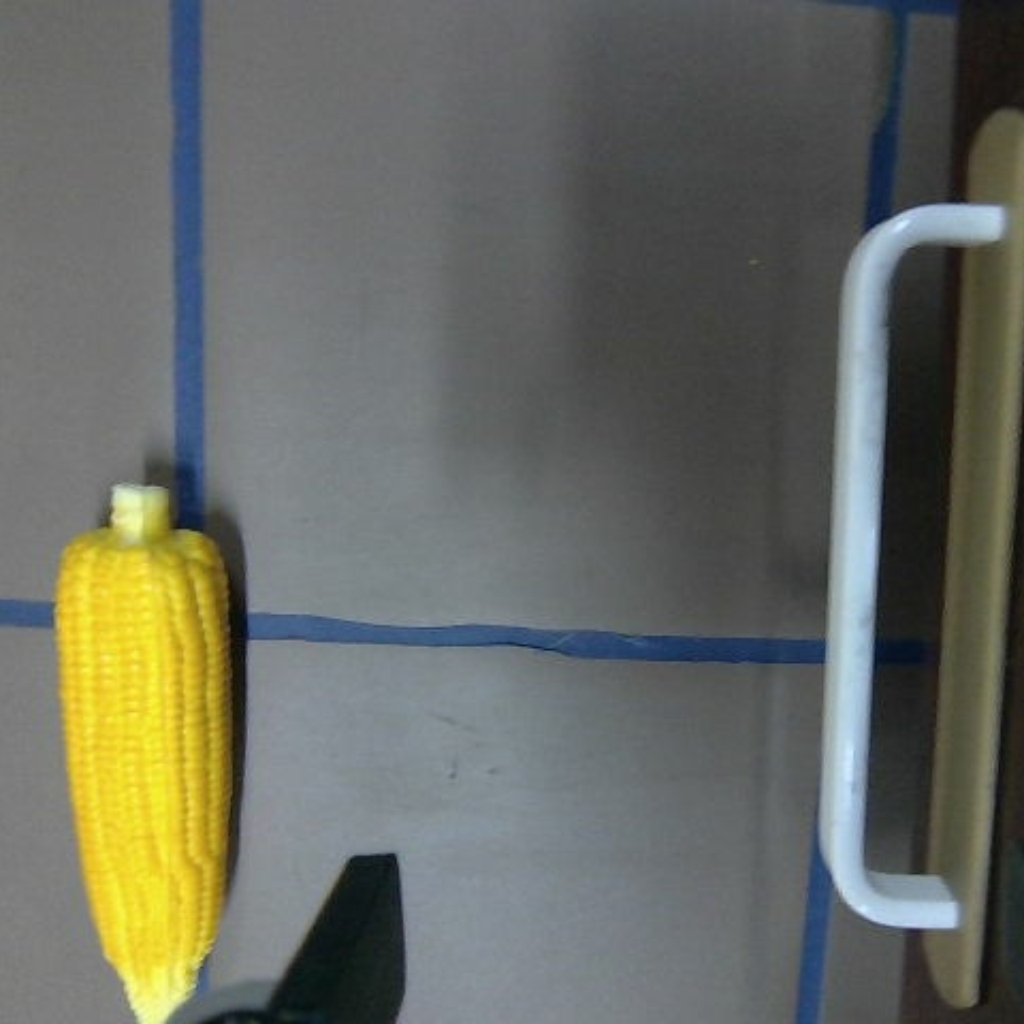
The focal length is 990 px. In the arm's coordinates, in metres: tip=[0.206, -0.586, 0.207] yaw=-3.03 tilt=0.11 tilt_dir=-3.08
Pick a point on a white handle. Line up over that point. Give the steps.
White handle: pixel (907, 901)
Spot straight below the gripper: (594, 602)
Gap right in the picture ~ 0.062 m
Gap up in the picture ~ -0.044 m
Picture right, in the arm's axes = (cos(yaw), sin(yaw)) = (cos(-3.03), sin(-3.03)) = (-0.994, -0.111)
Picture up, in the arm's axes = (-sin(yaw), cos(yaw)) = (0.111, -0.994)
Move = gap right * picture right + gap up * picture up = 0.062 * (-0.994, -0.111) + (-0.044) * (0.111, -0.994) = (-0.067, 0.037) m
Goal = tip + move = (0.206, -0.586) + (-0.067, 0.037) = (0.139, -0.549) m
Length of the move = sqrt((-0.067)**2 + 0.037**2) = 0.077 m
Already lined up (within 0.02 m)? 0.077 >= 0.02, so no
